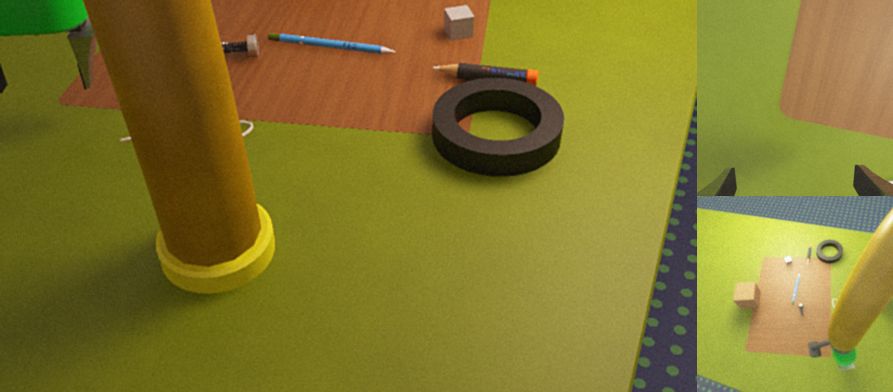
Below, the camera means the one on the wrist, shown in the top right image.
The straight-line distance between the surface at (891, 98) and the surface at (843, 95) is 37mm.
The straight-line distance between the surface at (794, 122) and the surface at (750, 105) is 39mm.
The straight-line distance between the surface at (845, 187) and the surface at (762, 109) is 107mm.
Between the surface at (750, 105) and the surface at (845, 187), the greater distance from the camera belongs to the surface at (845, 187).
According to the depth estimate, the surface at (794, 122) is 144mm from the camera.
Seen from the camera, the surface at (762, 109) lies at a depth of 140mm.
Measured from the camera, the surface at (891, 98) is 143mm away.
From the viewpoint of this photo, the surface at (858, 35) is 130mm away.
